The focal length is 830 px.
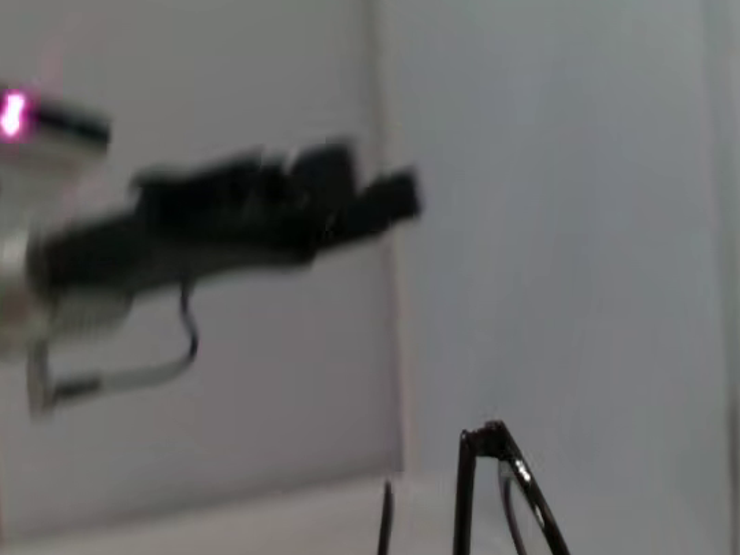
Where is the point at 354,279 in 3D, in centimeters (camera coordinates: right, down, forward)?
(-1.4, 0.2, 76.3)

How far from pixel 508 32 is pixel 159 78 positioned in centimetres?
28.8

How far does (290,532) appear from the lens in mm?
647

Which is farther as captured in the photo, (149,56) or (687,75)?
(149,56)

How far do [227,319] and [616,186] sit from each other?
362 millimetres

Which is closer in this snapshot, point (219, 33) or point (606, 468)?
point (606, 468)

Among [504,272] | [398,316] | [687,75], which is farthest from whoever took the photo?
[398,316]

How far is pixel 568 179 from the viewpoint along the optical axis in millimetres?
543

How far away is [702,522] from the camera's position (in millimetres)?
482

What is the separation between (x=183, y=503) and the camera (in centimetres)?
71.1

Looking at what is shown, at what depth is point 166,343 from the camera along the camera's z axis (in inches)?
27.84

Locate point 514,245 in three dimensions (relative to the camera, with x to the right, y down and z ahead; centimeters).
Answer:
(10.6, -2.4, 60.6)

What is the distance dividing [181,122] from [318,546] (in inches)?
14.16

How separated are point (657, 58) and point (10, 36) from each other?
47.2 centimetres

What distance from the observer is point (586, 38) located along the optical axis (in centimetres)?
51.4

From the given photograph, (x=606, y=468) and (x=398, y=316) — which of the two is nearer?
(x=606, y=468)

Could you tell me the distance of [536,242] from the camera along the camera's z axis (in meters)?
0.582

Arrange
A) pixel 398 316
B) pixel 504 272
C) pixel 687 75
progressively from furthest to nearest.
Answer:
pixel 398 316
pixel 504 272
pixel 687 75

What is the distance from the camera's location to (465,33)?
626 mm

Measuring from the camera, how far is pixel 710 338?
45.5 centimetres

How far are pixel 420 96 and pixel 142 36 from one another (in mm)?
229

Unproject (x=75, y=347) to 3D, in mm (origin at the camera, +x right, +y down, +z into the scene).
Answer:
(-240, 58, 682)

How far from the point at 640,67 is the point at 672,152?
0.053 metres
